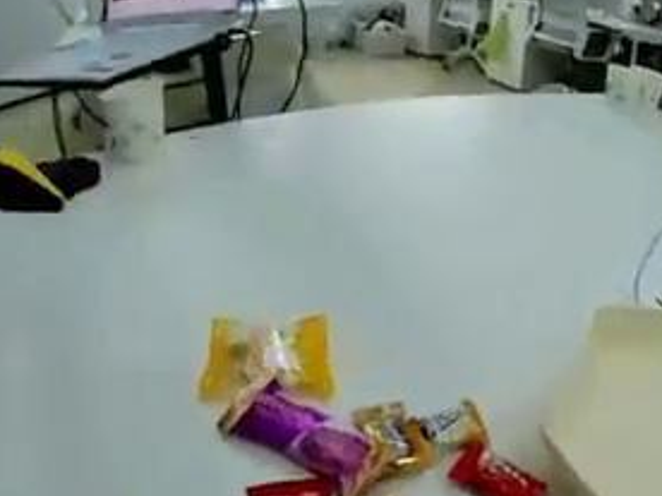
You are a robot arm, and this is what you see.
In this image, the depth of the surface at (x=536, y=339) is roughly 30 cm.
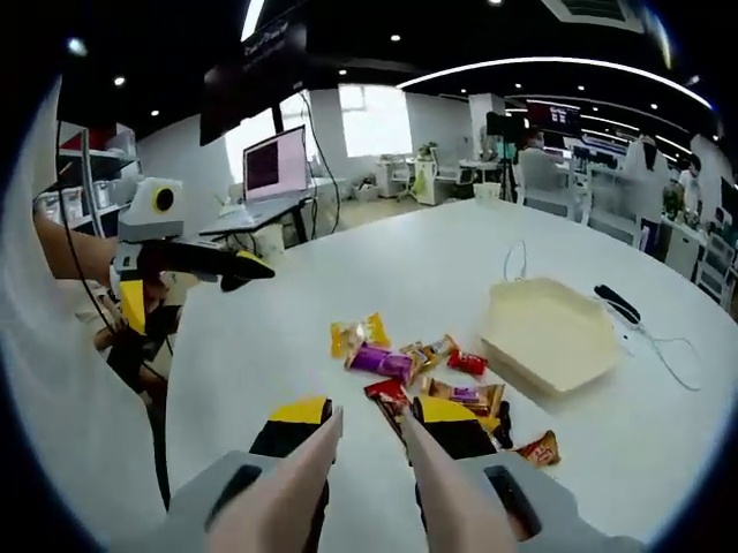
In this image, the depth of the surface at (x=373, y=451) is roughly 18 cm.
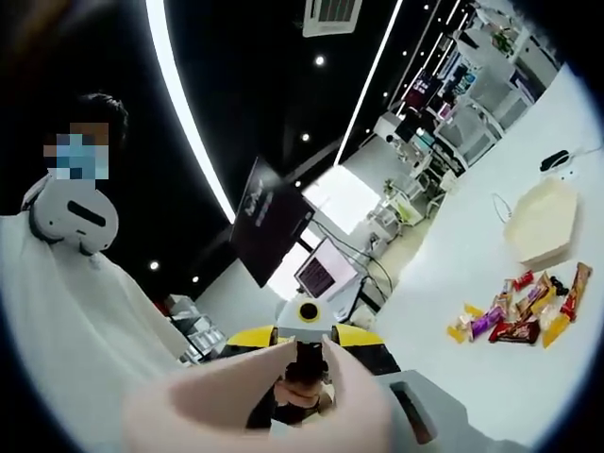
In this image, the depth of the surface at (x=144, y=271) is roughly 267 cm.
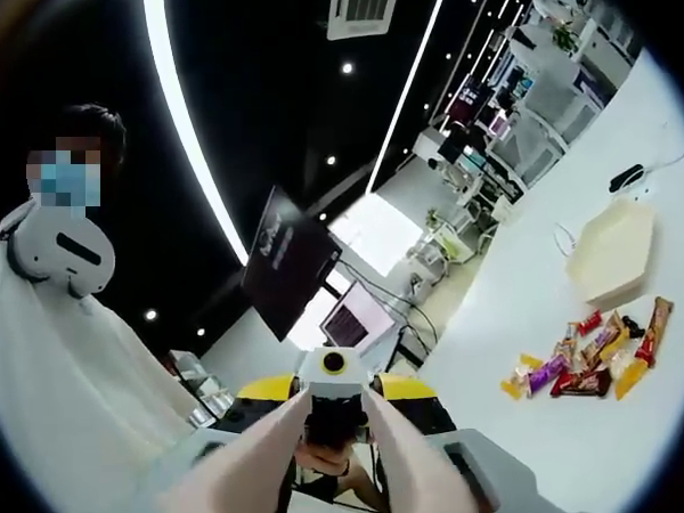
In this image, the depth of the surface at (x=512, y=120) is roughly 122 cm.
